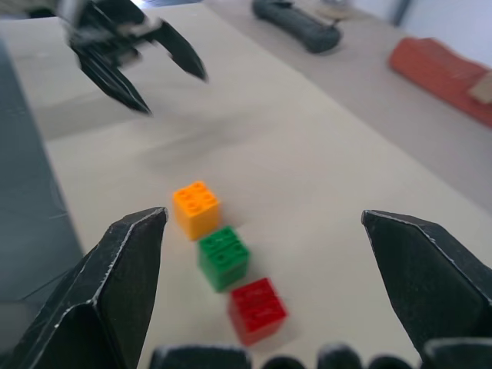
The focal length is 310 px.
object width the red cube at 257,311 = 3.9 cm
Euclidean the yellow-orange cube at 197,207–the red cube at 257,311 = 9.6 cm
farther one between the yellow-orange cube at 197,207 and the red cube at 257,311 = the yellow-orange cube
